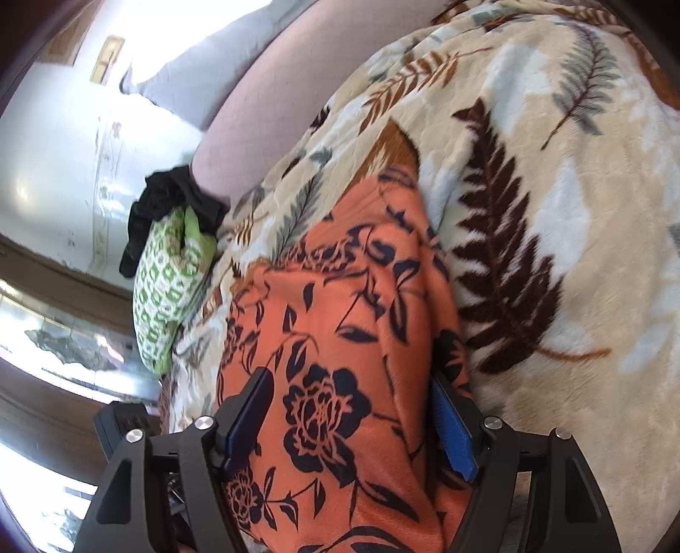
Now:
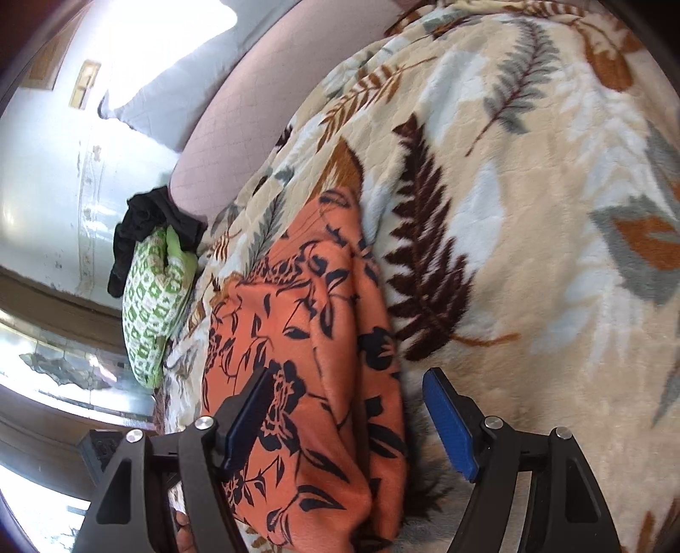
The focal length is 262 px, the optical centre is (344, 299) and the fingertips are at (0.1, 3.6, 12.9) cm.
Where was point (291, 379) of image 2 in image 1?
[347, 392]
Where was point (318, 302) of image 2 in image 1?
[384, 297]
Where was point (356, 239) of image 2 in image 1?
[424, 225]
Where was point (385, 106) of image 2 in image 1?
[441, 90]
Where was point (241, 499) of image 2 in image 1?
[259, 519]
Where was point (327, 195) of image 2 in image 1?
[387, 173]
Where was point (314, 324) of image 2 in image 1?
[383, 325]
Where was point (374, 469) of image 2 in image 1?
[439, 502]
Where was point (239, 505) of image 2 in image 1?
[257, 525]
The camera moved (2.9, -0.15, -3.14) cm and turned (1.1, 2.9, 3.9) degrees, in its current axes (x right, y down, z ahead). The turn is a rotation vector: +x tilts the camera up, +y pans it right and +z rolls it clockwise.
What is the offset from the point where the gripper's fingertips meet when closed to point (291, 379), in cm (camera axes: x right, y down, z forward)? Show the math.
Same point in image 1: (347, 392)
Lens distortion: too large to triangulate
Depth ≈ 14.5 cm
Right of the camera ≈ -3.1 cm
Down from the camera ≈ 4.6 cm
Offset = (right, down, depth) - fingertips = (-3.1, 4.6, 14.5) - (0.1, 3.6, 12.9) = (-3.2, 1.0, 1.6) cm
If I closed now, would that point be between the fingertips? maybe
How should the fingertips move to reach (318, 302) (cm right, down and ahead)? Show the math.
Same point in image 1: (384, 297)
Lens distortion: small
Corrected for the turn = (384, 297) rotated by (-1.1, -2.9, -3.9) degrees = (370, 300)
Parallax in x = 370 - 318 = 52 px
Pixels from centre = 370 - 344 = 26 px
Depth = (focal length · move right - pixels from centre · move ahead) / parallax = (262 · 2.9 - 26 · (-3.14)) / 52 = (759.8 - (-81.64)) / 52 = 841.44 / 52 = 16.2 cm
Right of the camera = (x - centre x) · depth / focal length = (318 - 344) · 16.2 / 262 = -1.6 cm
Down from the camera = (y - centre y) · depth / focal length = (302 - 299) · 16.2 / 262 = 0.2 cm
Offset = (right, down, depth) - fingertips = (-1.6, 0.2, 16.2) - (0.1, 3.6, 12.9) = (-1.7, -3.4, 3.3) cm
If I closed now, would that point be between the fingertips? no
